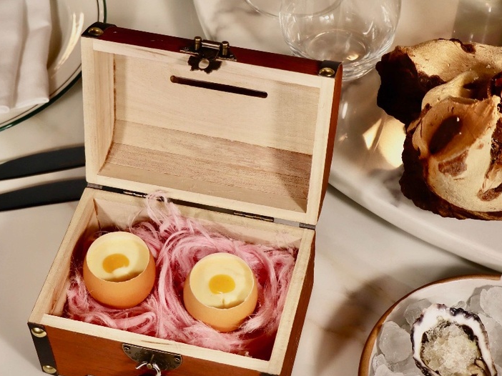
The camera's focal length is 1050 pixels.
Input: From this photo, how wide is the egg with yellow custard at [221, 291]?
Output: 45 millimetres
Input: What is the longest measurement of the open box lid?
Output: 165 millimetres
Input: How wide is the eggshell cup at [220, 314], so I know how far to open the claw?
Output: 43 millimetres
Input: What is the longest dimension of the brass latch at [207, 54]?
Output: 30 millimetres
